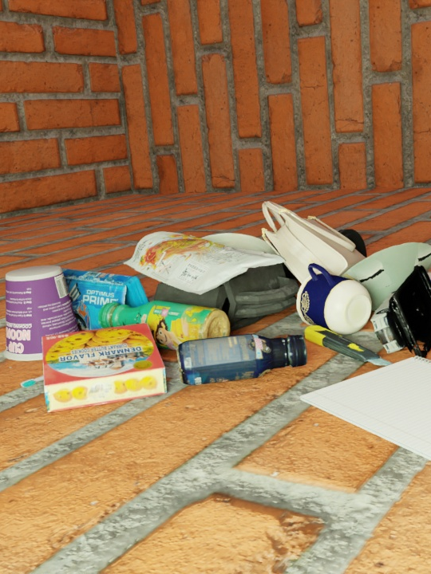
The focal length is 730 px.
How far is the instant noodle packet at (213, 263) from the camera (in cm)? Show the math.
Endpoints: (125, 263), (283, 261)
Actual size ≈ 24.1 cm
Size in pixels = √((283 − 125)² + (263 − 261)²) = 158 px
Distance = focal length × actual size ÷ size in pixels = 730 × 24.1 ÷ 158 = 111.3 cm
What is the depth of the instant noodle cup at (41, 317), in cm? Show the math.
Endpoints: (41, 265), (41, 359)
Actual size ≈ 14.3 cm
Size in pixels = 359 − 265 = 94 px
Distance = focal length × actual size ÷ size in pixels = 730 × 14.3 ÷ 94 = 111.1 cm
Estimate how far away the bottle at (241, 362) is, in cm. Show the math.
Endpoints: (179, 363), (306, 349)
Actual size ≈ 15.9 cm
Size in pixels = √((306 − 179)² + (363 − 349)²) = 128 px
Distance = focal length × actual size ÷ size in pixels = 730 × 15.9 ÷ 128 = 90.7 cm
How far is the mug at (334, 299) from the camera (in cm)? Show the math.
Endpoints: (299, 288), (370, 316)
Actual size ≈ 11.2 cm
Size in pixels = √((370 − 299)² + (316 − 288)²) = 76 px
Distance = focal length × actual size ÷ size in pixels = 730 × 11.2 ÷ 76 = 107.6 cm
